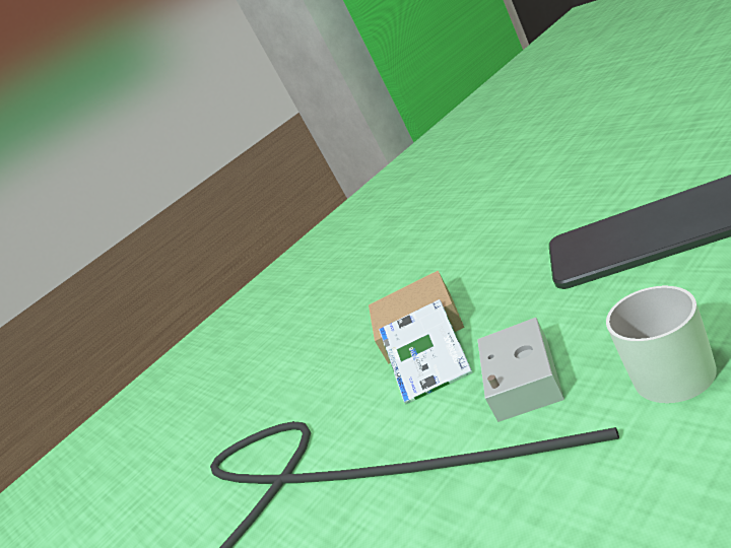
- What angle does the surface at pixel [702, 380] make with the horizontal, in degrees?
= 87
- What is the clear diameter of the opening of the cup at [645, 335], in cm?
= 4
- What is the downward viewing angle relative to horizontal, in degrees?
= 23
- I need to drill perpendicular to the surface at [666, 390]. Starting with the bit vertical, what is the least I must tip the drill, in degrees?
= 87
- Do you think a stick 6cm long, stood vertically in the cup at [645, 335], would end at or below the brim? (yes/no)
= no
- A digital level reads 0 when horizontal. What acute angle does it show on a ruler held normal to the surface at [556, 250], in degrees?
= 89
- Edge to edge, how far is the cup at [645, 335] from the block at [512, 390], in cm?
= 4
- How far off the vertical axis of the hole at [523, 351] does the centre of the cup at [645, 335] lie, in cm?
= 9
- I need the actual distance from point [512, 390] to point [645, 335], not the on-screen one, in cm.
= 9
